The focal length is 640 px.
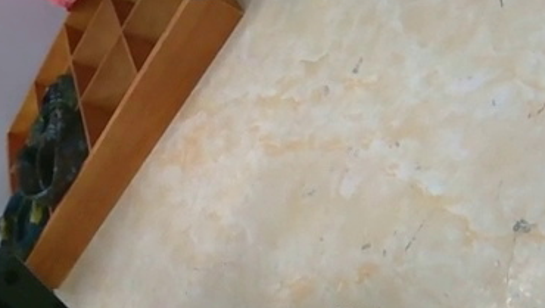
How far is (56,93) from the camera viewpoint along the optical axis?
25.28 inches

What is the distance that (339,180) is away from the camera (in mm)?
388

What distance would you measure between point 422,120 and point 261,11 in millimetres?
202

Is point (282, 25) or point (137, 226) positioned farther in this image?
point (137, 226)

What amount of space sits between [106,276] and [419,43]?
350 millimetres

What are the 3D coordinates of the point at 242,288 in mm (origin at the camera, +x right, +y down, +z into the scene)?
(-21, 90, 421)

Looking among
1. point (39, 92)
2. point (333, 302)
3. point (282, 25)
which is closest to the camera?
point (333, 302)

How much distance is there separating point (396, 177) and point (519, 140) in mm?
67

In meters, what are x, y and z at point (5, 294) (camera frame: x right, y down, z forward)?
(-0.121, 0.063, 0.270)

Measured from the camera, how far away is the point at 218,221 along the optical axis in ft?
1.53

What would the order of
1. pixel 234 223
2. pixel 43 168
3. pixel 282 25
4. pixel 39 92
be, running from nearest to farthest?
pixel 234 223 < pixel 282 25 < pixel 43 168 < pixel 39 92

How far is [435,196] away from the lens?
33.3 centimetres

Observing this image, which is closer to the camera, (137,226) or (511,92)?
(511,92)

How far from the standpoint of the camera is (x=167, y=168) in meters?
0.55

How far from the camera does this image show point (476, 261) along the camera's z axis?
0.30 metres

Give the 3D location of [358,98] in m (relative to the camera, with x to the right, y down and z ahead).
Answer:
(0.050, -0.032, 0.400)

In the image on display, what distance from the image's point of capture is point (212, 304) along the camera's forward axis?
439 mm

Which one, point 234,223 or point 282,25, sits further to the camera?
point 282,25

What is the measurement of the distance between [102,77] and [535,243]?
1.443 feet

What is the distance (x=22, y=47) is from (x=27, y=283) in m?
0.62

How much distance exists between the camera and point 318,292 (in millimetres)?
369

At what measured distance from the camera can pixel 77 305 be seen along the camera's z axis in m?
0.60

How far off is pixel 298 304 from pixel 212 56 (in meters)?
0.25
